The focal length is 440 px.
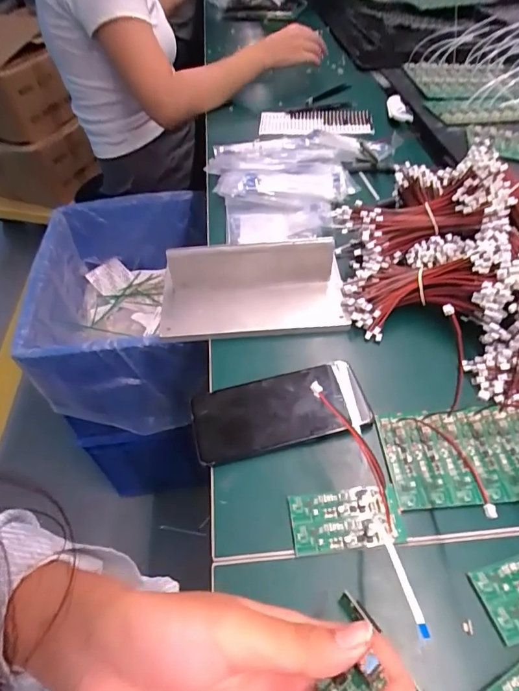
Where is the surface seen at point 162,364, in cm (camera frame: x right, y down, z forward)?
(-14.8, 2.9, 66.7)

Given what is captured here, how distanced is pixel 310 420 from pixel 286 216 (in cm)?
30.0

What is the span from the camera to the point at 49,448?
0.857m

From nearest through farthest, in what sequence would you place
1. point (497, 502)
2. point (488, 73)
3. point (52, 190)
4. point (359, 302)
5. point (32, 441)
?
point (497, 502), point (359, 302), point (488, 73), point (32, 441), point (52, 190)

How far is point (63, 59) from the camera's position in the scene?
0.798m

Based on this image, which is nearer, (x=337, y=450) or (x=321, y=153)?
(x=337, y=450)

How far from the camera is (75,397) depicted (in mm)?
704

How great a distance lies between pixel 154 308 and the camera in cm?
88.2

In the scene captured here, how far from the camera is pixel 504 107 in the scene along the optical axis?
2.192ft

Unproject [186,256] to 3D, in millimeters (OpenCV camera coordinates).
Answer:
(-76, -93, 453)

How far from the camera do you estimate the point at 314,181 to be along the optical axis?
59.5 centimetres

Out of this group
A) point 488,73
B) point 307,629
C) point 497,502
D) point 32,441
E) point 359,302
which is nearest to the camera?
point 307,629

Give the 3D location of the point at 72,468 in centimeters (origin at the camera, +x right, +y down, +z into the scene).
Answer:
(-37.5, 24.6, 87.3)

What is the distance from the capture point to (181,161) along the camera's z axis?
0.981 metres

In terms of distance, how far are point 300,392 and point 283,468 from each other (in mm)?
71

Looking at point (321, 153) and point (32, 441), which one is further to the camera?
point (32, 441)

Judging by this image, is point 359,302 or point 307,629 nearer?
point 307,629

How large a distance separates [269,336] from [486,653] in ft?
0.983

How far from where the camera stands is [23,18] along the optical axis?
153.0 cm

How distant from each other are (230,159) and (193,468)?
1.890ft

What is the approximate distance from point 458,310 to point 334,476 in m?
0.201

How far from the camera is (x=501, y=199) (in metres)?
0.457

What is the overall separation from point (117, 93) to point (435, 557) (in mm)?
879
